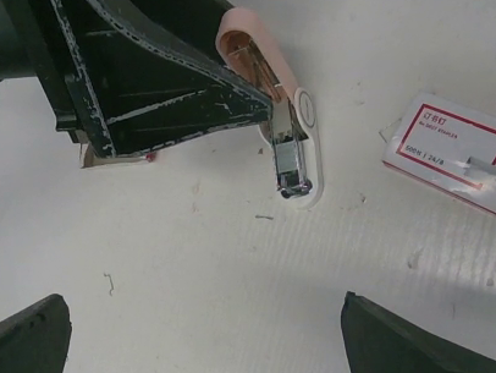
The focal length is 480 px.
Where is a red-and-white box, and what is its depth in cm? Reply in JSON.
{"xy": [492, 163], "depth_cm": 21.4}
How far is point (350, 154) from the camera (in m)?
0.265
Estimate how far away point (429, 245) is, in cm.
23.9
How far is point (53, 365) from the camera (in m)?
0.133
